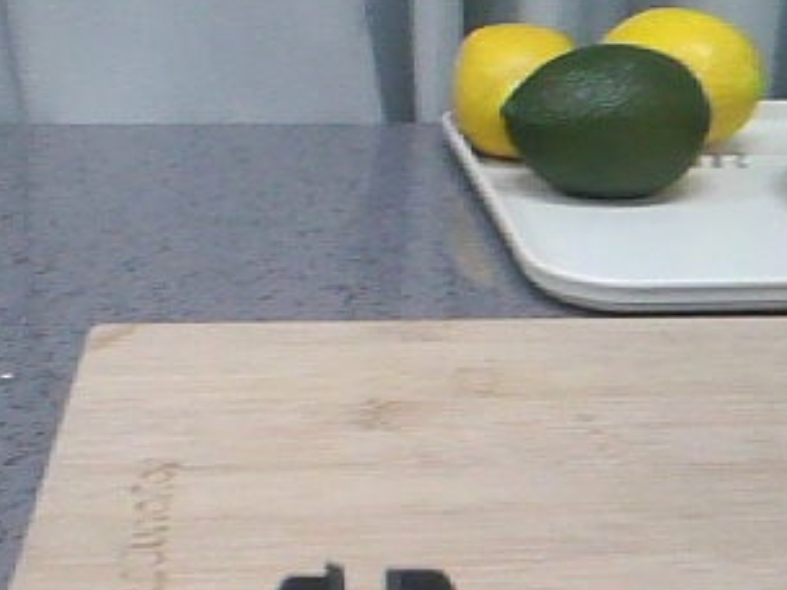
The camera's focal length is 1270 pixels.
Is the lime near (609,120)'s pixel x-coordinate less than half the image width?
No.
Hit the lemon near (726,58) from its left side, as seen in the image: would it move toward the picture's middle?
No.
